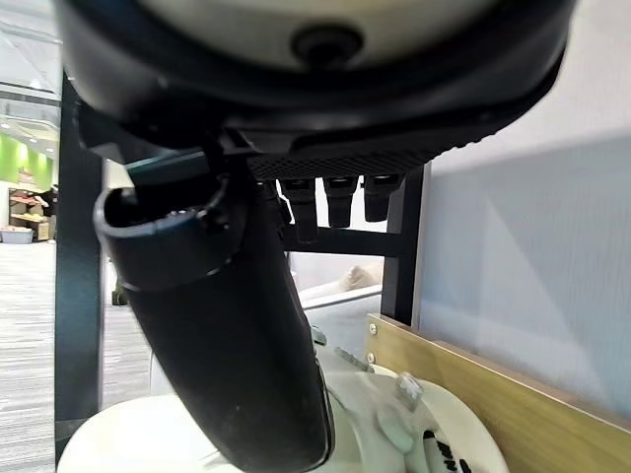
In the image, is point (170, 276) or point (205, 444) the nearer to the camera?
point (170, 276)

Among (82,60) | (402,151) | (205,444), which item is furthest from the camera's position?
(205,444)

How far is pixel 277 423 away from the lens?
0.284 ft

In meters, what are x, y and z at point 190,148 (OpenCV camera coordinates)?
(-0.023, -0.018, 0.056)

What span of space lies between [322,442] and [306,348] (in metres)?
0.046

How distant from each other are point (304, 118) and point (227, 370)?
0.059 metres

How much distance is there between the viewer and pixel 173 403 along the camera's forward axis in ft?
0.594

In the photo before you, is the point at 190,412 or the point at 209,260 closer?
the point at 209,260

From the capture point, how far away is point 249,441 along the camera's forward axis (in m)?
0.092

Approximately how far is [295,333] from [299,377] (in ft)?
0.046

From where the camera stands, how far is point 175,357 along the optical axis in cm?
6.9

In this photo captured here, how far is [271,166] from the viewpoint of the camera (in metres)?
0.074

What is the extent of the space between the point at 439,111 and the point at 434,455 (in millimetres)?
170

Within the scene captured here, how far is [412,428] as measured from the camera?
0.542 feet

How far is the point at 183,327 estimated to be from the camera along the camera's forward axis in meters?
0.063

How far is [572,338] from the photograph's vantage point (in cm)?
18.1

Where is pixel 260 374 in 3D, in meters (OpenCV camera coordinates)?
(-0.013, 0.032, 0.073)

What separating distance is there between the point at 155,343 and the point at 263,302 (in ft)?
0.091

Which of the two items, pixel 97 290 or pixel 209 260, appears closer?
pixel 209 260

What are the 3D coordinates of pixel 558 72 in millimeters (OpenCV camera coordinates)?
(54, -38, 65)

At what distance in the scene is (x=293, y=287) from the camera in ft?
0.242

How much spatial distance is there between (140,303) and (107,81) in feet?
0.133

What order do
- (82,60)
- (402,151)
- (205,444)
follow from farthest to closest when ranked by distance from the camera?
1. (205,444)
2. (402,151)
3. (82,60)
